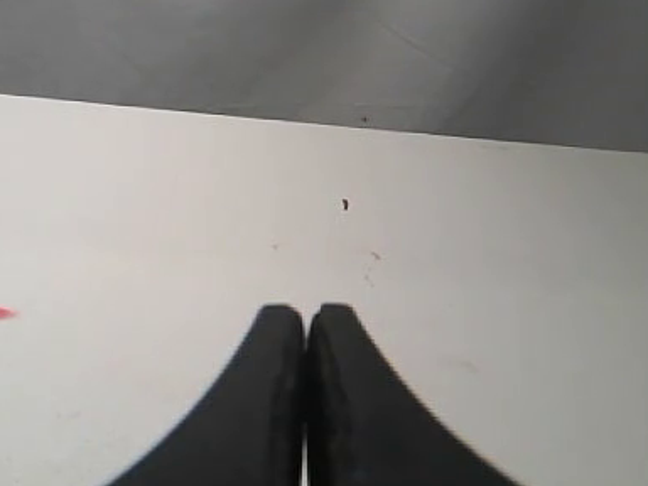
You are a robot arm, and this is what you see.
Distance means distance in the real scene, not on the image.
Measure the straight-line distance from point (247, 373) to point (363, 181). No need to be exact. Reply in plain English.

It comes to 0.52m.

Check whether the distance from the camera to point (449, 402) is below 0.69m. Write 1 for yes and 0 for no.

1

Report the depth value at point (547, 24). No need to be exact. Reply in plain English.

Maybe 0.91m.

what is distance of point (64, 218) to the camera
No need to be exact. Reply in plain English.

Depth: 0.52m.

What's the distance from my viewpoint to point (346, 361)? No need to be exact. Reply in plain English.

It's 0.10m away.

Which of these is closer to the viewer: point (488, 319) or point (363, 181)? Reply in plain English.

Point (488, 319) is the nearer one.

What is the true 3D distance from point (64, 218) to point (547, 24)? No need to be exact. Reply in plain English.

It's about 0.61m.

